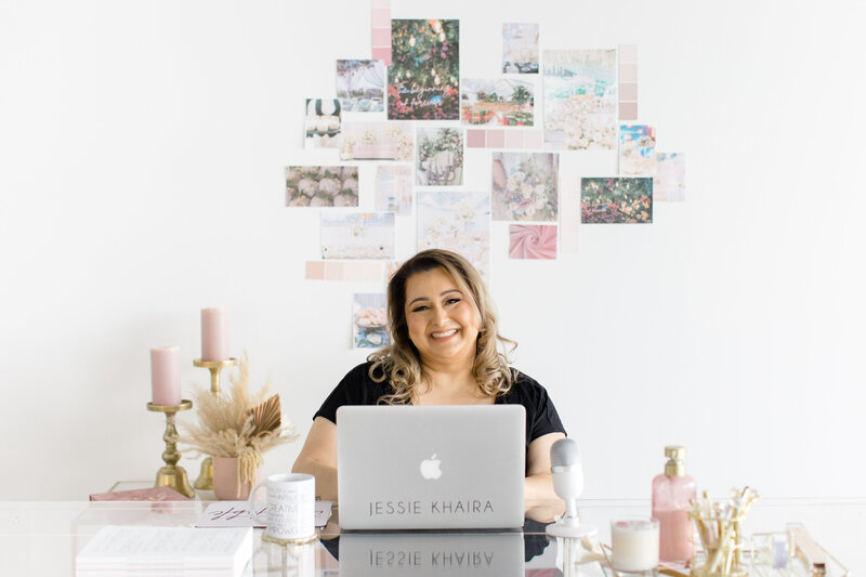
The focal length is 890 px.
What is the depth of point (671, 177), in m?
2.84
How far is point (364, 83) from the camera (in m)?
2.82
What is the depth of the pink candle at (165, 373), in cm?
264.1
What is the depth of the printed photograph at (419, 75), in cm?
282.8
